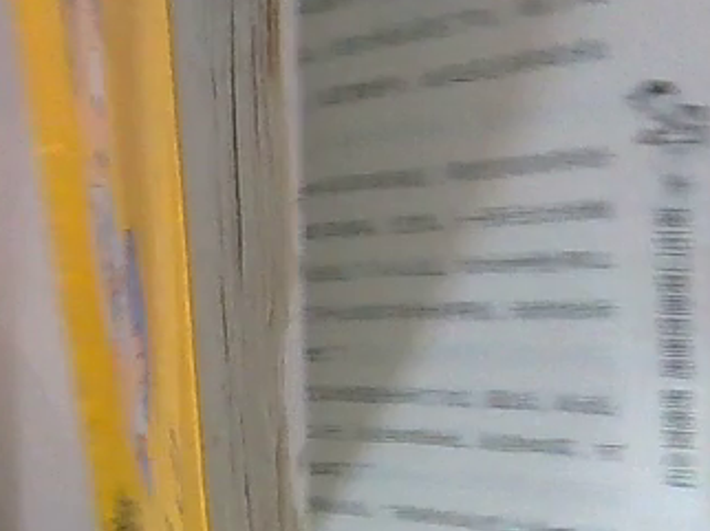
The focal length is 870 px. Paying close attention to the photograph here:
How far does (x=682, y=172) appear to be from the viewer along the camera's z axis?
0.15m

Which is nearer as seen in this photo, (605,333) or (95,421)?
(605,333)

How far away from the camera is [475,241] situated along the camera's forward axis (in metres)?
0.17

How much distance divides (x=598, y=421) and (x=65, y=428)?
0.13 meters

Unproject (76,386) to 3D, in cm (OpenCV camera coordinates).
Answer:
(-7.1, 3.1, 21.2)

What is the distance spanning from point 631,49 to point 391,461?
0.09m

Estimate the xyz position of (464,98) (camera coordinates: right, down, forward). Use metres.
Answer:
(0.019, -0.029, 0.163)

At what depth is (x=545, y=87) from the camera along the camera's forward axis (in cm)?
15.8

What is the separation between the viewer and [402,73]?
0.548 ft

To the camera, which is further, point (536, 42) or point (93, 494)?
point (93, 494)

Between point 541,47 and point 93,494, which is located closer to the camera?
point 541,47

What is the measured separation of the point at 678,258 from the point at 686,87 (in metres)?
0.03

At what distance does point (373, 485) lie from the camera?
0.18 metres

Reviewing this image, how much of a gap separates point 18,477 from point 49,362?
0.128 feet

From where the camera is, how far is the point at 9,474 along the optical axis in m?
0.23

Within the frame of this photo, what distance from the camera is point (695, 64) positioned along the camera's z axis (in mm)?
149

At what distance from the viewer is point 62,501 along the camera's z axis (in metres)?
0.22
